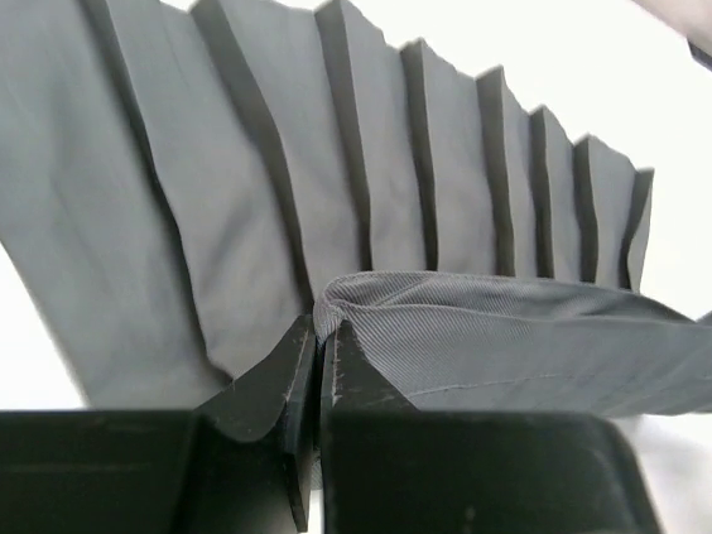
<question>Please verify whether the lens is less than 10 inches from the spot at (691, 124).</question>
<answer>No.</answer>
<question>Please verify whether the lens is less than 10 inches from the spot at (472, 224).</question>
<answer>No.</answer>
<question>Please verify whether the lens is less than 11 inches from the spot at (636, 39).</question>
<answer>No.</answer>
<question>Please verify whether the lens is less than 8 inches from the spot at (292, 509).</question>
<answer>Yes.</answer>
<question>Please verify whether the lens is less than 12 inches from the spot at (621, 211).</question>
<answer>No.</answer>
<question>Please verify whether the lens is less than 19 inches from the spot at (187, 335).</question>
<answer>Yes.</answer>
